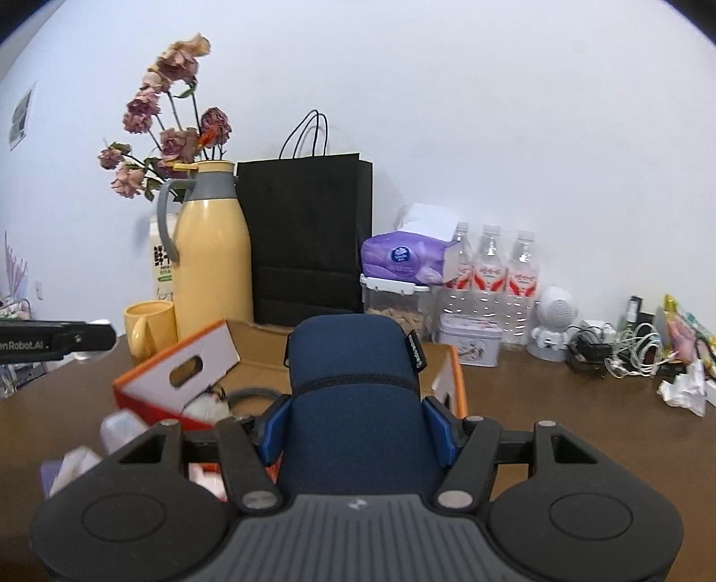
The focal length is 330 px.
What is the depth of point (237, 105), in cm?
60.8
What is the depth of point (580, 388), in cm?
44.2
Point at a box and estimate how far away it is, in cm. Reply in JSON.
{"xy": [475, 338], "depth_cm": 50.9}
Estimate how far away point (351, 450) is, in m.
0.10
